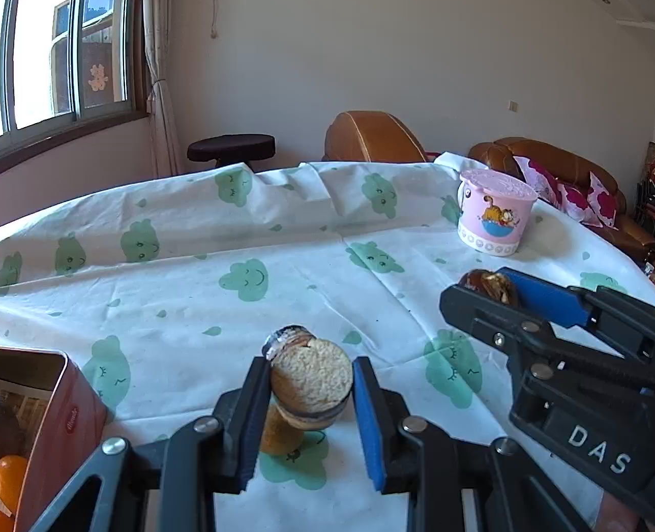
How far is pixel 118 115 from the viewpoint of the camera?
4.738 feet

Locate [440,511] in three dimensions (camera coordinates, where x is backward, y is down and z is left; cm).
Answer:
(-4.5, 4.9, -2.4)

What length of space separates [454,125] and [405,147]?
56.57 inches

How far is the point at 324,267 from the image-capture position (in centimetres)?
29.1

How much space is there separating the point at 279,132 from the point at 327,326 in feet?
7.597

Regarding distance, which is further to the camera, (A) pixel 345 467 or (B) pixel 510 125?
(B) pixel 510 125

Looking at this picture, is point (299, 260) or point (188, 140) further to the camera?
point (188, 140)

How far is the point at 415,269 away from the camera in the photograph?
0.300m

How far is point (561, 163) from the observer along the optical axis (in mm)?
2095

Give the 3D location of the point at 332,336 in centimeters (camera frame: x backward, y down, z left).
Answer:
(-21.3, 4.9, -0.4)

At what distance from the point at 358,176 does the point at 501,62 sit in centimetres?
268.7

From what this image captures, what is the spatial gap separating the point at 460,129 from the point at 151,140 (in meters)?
2.417

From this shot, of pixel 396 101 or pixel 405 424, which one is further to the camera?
pixel 396 101

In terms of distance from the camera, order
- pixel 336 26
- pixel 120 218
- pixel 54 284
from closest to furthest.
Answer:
pixel 54 284, pixel 120 218, pixel 336 26

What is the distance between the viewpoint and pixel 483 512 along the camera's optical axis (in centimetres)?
5.1

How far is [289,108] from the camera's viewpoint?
7.045ft

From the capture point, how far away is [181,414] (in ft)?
0.486

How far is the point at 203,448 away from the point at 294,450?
90 mm

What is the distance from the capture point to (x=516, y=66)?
6.320ft

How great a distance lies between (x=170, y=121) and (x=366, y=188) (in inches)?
83.76

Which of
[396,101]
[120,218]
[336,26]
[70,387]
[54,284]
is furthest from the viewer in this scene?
[396,101]

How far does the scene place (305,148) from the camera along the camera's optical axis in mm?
2321

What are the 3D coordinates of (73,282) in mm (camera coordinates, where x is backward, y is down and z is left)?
(-238, 12, 257)
